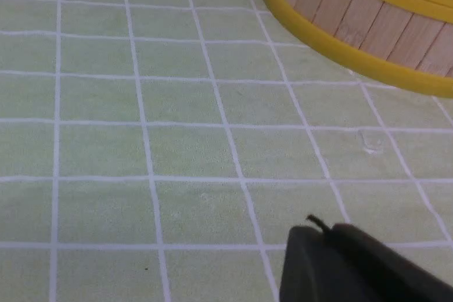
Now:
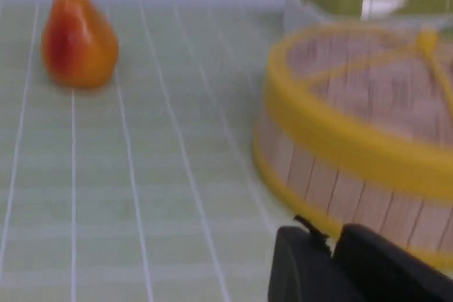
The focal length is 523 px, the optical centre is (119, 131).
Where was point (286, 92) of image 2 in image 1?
out of view
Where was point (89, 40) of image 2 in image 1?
out of view
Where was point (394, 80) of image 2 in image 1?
out of view
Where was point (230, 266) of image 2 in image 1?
[226, 88]
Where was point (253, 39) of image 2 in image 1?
out of view
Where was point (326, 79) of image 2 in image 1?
out of view
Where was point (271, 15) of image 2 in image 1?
out of view
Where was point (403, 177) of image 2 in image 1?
out of view
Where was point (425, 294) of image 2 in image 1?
on the gripper
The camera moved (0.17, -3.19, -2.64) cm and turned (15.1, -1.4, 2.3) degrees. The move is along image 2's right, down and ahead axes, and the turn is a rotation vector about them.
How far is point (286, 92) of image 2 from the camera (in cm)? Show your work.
Same point in image 1: out of view, so can't triangulate
Depth: about 37.3 cm
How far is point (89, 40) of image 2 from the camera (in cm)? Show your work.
Same point in image 1: out of view, so can't triangulate
Depth: about 48.9 cm
